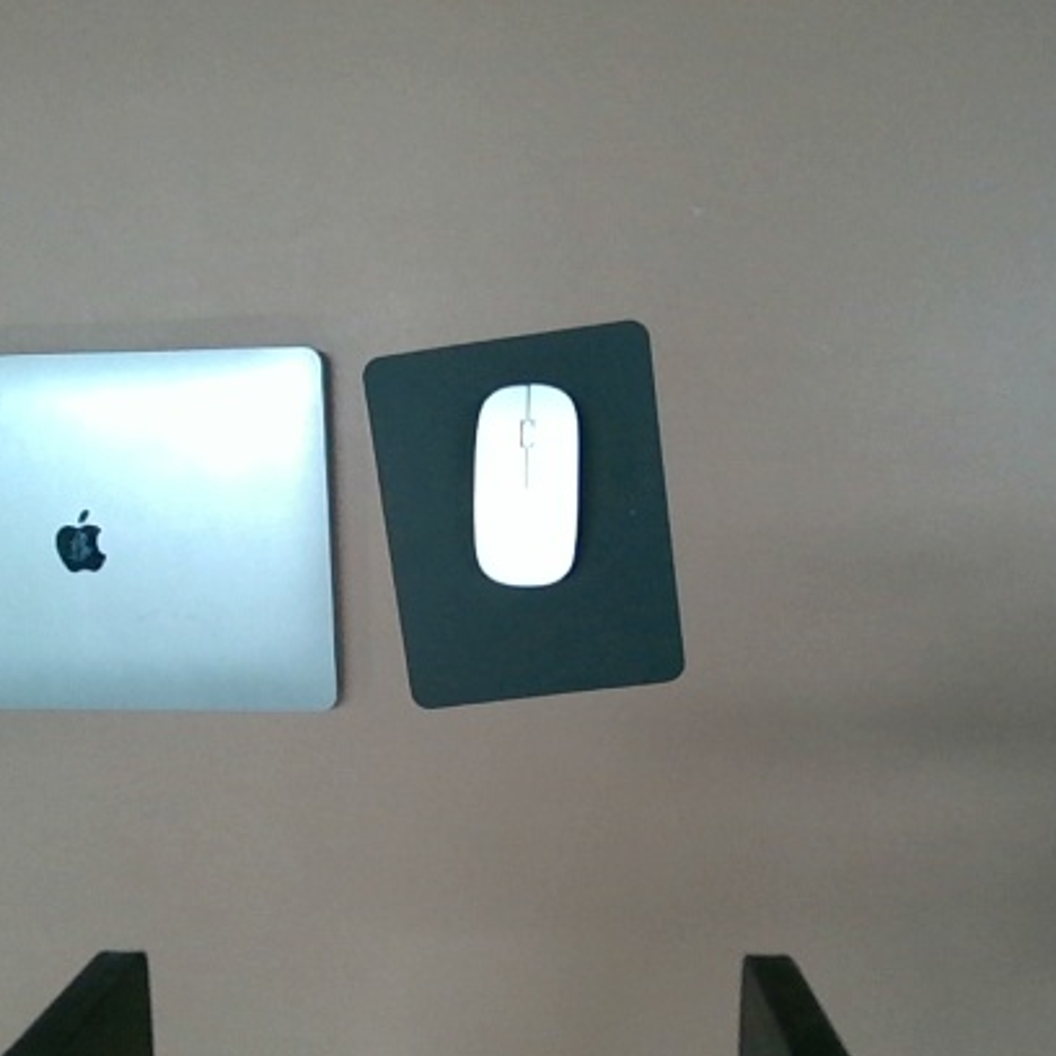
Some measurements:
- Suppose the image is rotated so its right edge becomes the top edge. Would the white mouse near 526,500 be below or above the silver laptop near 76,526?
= above
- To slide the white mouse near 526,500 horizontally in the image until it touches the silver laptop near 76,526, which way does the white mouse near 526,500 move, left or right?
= left
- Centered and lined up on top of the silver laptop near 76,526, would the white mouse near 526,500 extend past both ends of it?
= no
